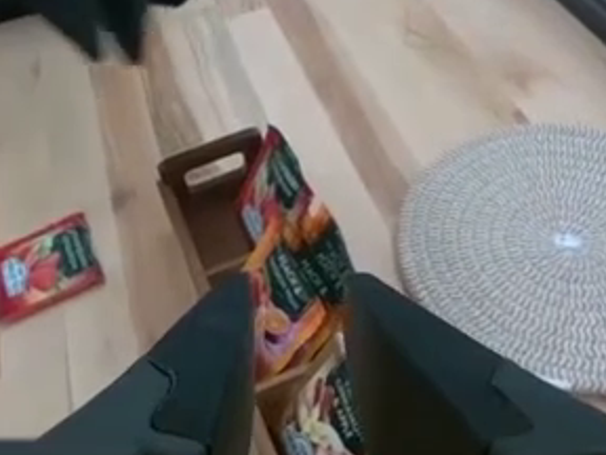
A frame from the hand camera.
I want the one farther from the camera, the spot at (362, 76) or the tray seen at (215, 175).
I'd go with the spot at (362, 76).
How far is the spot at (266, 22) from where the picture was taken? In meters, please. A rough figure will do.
The camera is 0.61 meters from the spot at (266, 22).
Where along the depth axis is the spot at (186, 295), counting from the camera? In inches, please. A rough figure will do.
Somewhere near 17 inches.
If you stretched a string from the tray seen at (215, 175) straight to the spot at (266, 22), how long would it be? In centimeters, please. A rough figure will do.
My estimate is 22 centimeters.
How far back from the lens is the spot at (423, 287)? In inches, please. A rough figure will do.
About 17 inches from the camera.
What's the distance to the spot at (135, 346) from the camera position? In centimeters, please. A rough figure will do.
Somewhere near 42 centimeters.
